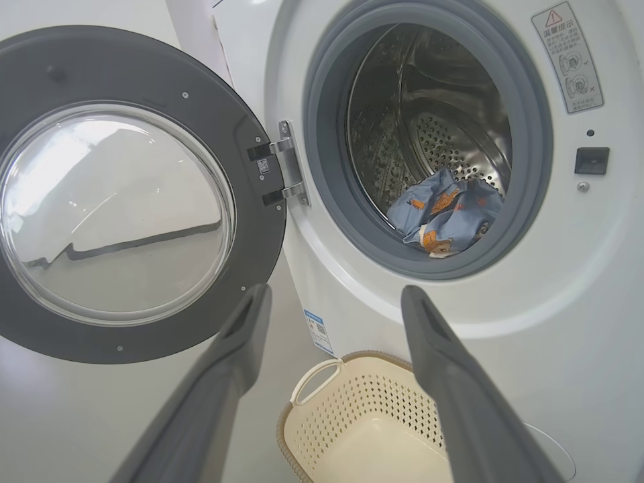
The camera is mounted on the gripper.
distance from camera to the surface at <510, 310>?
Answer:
Around 36.8 centimetres.
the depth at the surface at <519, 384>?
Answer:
38.1 centimetres, roughly.
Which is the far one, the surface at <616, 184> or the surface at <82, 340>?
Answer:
The more distant is the surface at <82, 340>.
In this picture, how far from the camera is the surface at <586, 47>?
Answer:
Its depth is about 24.0 centimetres.
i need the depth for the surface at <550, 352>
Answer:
Maybe 33.5 centimetres.
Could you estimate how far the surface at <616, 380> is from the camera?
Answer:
About 29.4 centimetres from the camera.
